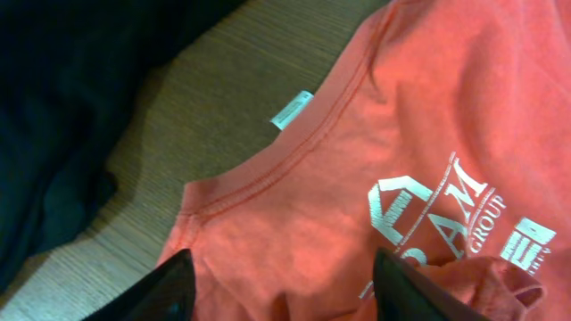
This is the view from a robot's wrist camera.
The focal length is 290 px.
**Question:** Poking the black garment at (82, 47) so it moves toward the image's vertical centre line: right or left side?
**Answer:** Left.

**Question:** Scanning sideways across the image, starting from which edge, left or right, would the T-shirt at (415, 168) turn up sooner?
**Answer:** Right.

